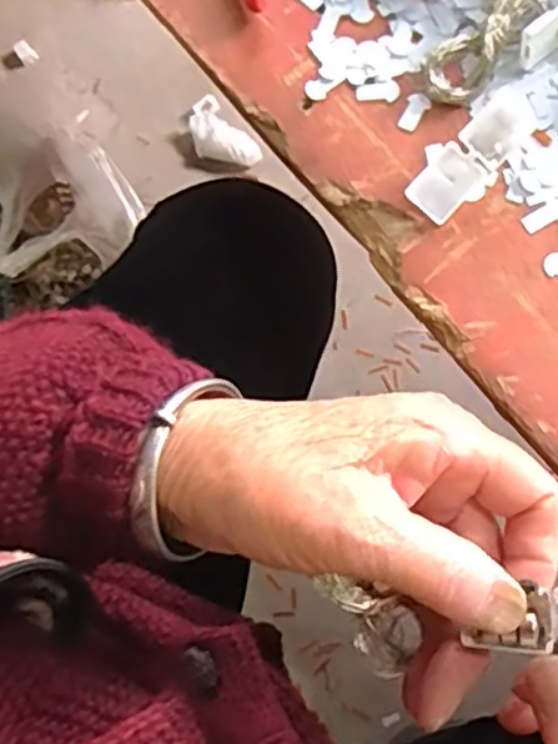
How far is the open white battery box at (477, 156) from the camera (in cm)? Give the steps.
Edge pixels: (413, 205), (529, 103)
Physical size ≈ 6.0 cm
Size in the image = √((529 - 413)² + (205 - 103)²) = 154 px
Focal length ≈ 760 px
Distance = focal length · physical size / size in the image = 760 · 6.0 / 154 = 29.6 cm
